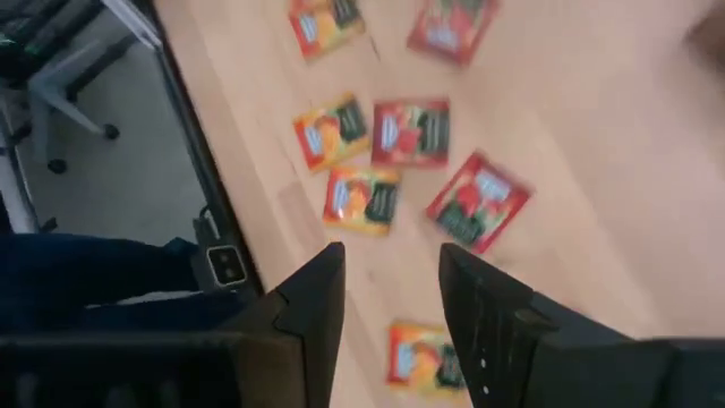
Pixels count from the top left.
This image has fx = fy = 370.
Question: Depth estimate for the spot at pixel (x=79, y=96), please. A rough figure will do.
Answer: 186 cm.

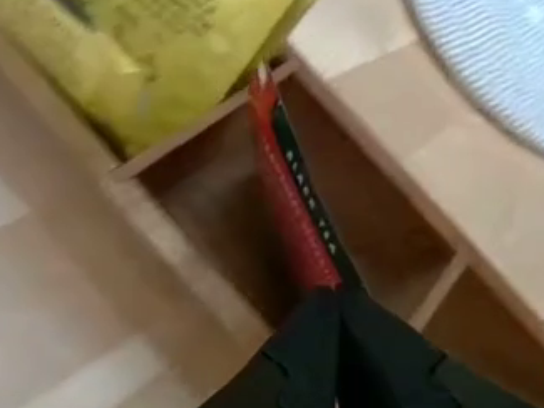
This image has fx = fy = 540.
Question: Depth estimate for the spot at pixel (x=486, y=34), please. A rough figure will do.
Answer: 30 cm.

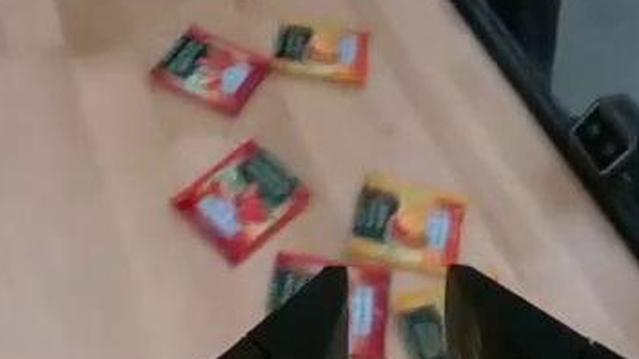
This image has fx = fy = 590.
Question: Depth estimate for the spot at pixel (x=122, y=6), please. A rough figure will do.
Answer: 49 cm.

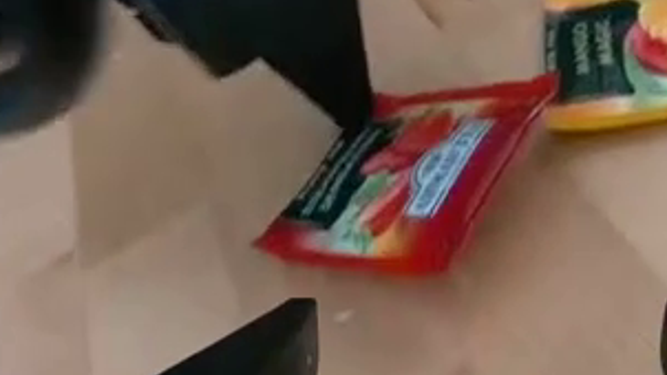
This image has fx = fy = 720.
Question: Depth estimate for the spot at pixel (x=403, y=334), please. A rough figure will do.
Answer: 17 cm.

